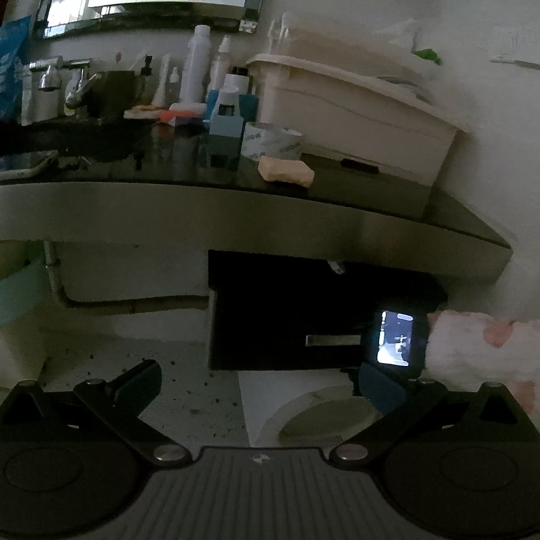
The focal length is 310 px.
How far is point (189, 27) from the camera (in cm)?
51.4
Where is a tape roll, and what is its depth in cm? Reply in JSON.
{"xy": [262, 139], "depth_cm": 35.7}
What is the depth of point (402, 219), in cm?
32.7
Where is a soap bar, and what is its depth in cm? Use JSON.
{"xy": [274, 169], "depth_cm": 30.7}
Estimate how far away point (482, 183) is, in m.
0.449
